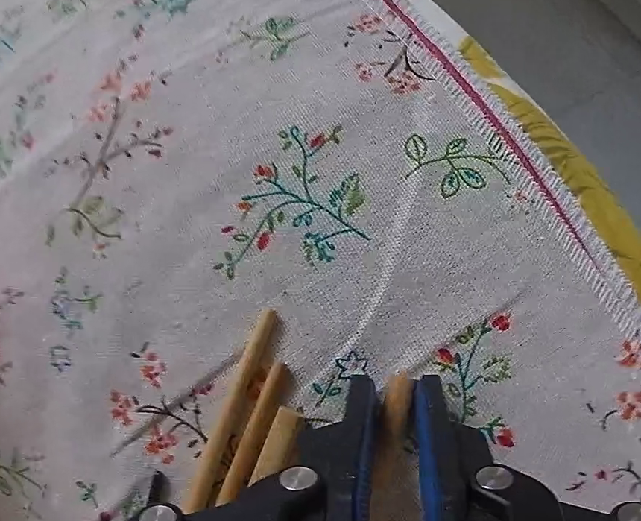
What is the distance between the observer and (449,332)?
124 mm

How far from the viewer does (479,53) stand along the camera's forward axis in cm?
14.8

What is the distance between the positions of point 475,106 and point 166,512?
140mm

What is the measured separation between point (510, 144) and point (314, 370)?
91 mm

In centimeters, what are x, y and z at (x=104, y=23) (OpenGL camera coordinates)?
(-10.5, 10.9, -17.7)

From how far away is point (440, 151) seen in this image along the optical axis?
0.447 ft

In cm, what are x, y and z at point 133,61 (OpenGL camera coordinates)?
(-8.0, 8.1, -16.7)

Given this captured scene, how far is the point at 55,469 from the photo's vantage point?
12.8 centimetres

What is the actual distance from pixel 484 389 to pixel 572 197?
0.065 m

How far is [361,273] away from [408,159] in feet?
0.126

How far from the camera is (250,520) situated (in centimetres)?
6.7

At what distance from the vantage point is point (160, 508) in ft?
0.225

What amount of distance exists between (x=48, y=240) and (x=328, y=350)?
111mm

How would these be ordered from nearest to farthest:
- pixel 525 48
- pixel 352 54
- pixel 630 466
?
pixel 630 466 < pixel 352 54 < pixel 525 48

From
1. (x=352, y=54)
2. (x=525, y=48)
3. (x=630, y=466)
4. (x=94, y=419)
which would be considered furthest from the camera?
(x=525, y=48)

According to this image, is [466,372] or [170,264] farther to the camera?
[170,264]

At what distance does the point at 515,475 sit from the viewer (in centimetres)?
7.2

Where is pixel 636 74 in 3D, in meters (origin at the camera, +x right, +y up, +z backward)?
(0.426, 0.268, -0.491)

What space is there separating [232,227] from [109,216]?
0.048m

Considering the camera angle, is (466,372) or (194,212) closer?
(466,372)

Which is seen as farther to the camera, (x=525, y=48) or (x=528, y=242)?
(x=525, y=48)

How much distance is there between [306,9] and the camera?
160mm

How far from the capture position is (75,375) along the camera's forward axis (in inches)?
5.32
